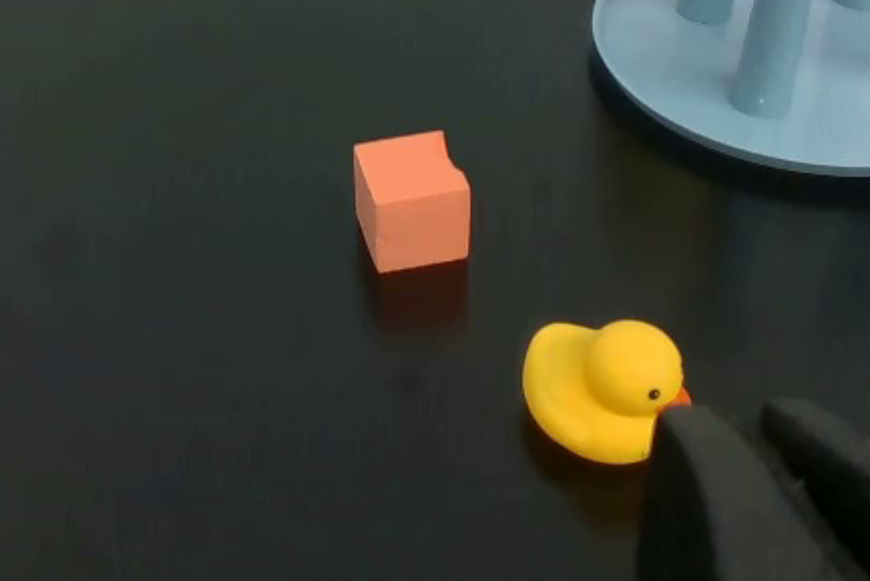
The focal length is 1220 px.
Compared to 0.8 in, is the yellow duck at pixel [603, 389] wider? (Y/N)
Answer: Y
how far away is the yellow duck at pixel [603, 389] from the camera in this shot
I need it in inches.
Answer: 15.0
